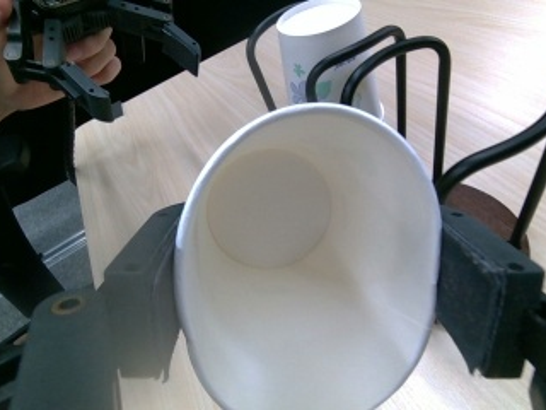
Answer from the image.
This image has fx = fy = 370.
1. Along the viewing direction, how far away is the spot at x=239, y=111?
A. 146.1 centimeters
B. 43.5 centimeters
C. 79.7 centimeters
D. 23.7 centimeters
B.
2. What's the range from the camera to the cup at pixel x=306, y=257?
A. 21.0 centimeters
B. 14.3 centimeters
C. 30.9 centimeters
B.
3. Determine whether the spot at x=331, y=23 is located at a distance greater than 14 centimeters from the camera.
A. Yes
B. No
A.
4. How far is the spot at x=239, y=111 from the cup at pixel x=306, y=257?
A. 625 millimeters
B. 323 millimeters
B.
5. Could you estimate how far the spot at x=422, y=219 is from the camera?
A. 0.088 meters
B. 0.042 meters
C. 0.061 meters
A.
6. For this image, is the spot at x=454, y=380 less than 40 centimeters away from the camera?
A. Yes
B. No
A.
